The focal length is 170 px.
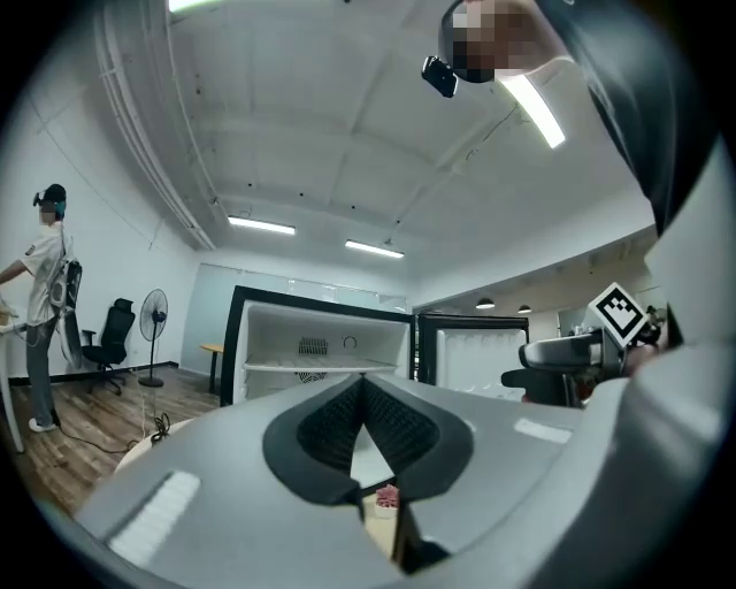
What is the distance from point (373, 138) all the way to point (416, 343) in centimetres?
305.6

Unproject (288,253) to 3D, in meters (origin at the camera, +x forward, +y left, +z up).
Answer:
(4.372, 2.111, 1.047)

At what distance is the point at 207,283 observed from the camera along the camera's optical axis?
10.672 feet

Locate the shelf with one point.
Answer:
(312,366)

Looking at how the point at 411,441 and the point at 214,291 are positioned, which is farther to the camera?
the point at 214,291

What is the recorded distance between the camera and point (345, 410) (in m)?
0.088

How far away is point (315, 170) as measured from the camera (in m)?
2.748

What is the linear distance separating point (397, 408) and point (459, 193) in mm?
3929

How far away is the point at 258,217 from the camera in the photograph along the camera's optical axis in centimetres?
375.9

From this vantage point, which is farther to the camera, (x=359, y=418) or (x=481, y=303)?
(x=481, y=303)

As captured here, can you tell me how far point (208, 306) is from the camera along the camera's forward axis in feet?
10.336

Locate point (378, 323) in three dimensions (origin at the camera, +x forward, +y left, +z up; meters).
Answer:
(0.409, -0.029, -0.075)

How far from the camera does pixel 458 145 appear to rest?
2.051 m

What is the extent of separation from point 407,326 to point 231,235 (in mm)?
5241

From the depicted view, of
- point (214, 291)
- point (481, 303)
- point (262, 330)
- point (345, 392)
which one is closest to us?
point (345, 392)

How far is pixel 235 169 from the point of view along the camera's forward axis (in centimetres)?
247.6

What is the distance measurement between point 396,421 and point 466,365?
17.14 inches

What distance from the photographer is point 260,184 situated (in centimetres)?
292.3
